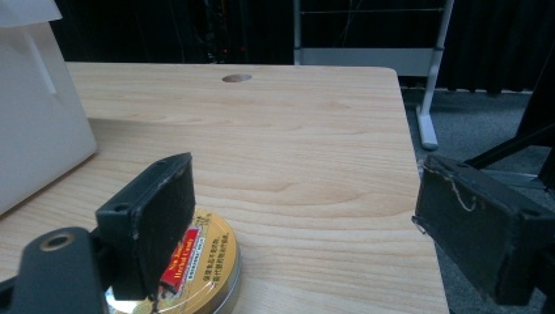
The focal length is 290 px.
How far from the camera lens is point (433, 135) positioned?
136.7 cm

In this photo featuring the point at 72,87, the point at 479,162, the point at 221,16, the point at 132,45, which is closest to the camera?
the point at 72,87

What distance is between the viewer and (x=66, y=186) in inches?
9.11

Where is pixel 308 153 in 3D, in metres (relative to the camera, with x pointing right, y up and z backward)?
(0.028, 0.003, -0.255)

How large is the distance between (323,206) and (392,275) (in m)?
0.062

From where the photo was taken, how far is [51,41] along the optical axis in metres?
0.218

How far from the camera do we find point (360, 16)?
162.8 centimetres

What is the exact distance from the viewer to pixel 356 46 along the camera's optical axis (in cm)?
170.5

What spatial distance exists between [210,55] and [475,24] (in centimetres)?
162.5

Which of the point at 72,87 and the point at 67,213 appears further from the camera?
the point at 72,87

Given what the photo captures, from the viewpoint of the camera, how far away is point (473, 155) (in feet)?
4.205

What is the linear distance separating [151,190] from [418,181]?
0.199 meters

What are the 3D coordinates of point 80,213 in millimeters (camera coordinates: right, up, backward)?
(-141, -41, -202)

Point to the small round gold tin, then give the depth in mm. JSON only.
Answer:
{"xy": [196, 271], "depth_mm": 129}

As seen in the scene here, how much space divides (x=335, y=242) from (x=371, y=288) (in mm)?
33

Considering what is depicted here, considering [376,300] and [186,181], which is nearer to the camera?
[186,181]

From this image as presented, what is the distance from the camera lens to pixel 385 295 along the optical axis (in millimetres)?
139

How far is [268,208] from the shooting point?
0.643ft
